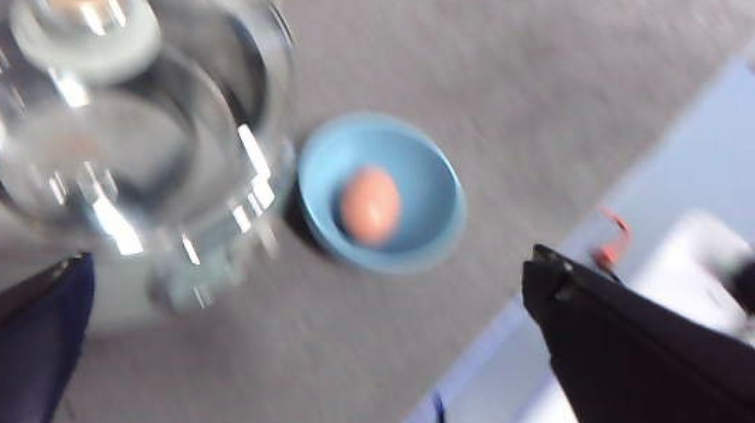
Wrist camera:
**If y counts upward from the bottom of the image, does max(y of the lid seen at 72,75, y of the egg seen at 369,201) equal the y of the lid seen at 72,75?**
yes

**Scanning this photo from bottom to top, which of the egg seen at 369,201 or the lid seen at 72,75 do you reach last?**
the lid

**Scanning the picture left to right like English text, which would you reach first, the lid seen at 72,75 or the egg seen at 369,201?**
the lid

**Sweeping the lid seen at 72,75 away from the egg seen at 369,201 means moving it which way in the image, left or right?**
left

